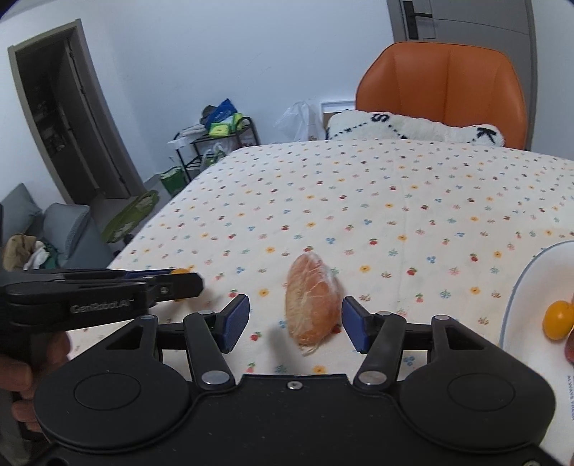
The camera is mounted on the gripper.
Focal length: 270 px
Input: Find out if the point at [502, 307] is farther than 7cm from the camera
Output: yes
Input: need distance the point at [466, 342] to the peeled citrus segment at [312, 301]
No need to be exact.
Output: The straight-line distance between the point at [466, 342] and the peeled citrus segment at [312, 301] is 10cm.
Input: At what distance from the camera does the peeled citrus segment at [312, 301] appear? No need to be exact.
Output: The range from the camera to the peeled citrus segment at [312, 301] is 16cm.
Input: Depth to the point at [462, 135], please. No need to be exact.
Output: The scene depth at the point at [462, 135] is 49cm.
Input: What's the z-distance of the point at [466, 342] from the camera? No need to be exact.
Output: The scene depth at the point at [466, 342] is 7cm.
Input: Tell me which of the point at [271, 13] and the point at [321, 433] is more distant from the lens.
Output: Depth comparison of the point at [271, 13] and the point at [321, 433]: the farther is the point at [271, 13].
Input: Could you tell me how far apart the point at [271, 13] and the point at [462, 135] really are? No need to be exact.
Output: distance from the point at [271, 13] to the point at [462, 135] is roughly 141cm
